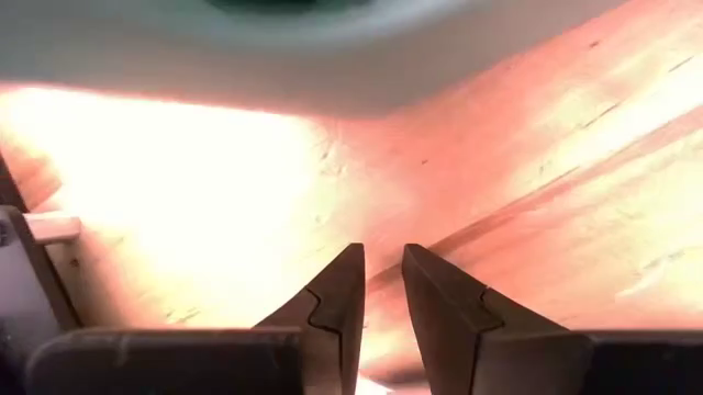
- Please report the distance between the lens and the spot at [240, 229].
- About 4.5 in.
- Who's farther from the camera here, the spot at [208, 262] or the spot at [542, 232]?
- I'd go with the spot at [208, 262].
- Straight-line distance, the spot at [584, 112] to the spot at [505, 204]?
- 1.2 in
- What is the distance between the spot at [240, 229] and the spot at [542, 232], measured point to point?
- roughly 3.5 in
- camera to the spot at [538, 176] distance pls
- The camera is 3.6 in from the spot at [538, 176].
